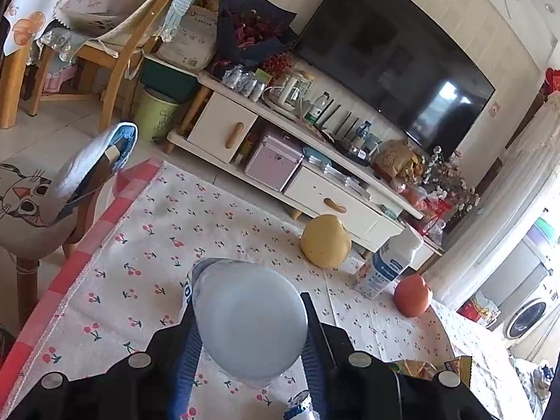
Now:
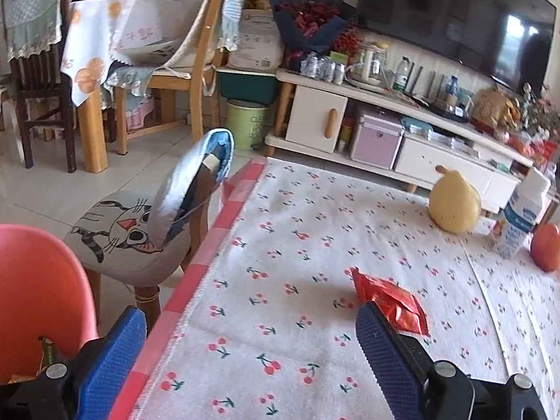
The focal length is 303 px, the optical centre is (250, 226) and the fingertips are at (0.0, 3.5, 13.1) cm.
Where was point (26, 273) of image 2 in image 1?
out of view
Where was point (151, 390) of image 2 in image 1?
[34, 360]
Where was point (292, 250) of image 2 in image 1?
[166, 255]
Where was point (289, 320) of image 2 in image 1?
[154, 317]
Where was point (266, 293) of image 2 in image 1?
[137, 290]
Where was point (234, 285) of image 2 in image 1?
[111, 277]
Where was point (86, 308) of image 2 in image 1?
out of view
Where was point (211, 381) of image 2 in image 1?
[84, 359]
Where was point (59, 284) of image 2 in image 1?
out of view
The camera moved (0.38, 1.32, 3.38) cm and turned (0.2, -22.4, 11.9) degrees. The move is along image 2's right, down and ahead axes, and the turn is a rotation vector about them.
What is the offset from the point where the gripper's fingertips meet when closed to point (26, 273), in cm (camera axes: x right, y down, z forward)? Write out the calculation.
Match in image 1: out of view, so can't triangulate
Depth by eye ≈ 20.0 cm
Right of the camera ≈ -18.6 cm
Down from the camera ≈ 3.9 cm
From the fingertips = (right, down, depth) − fingertips = (-18.6, 3.9, 20.0) − (0.0, 3.5, 13.1) = (-18.6, 0.4, 6.9) cm
Is that point where the fingertips would close? no
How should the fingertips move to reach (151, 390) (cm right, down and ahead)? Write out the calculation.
Match in image 1: (34, 360)
Lens distortion: too large to triangulate
Depth by eye ≈ 16.5 cm
Right of the camera ≈ -6.3 cm
Down from the camera ≈ 10.4 cm
From the fingertips = (right, down, depth) − fingertips = (-6.3, 10.4, 16.5) − (0.0, 3.5, 13.1) = (-6.3, 6.9, 3.4) cm
Is that point where the fingertips would close? no
